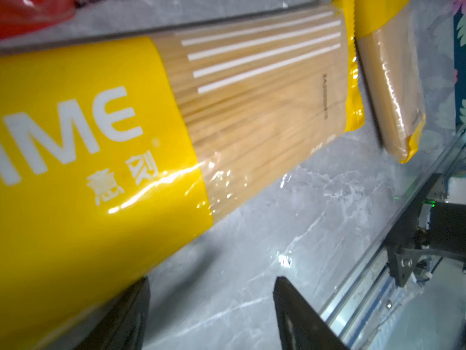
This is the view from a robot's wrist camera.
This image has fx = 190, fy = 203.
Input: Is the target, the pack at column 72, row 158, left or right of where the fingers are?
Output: Left.
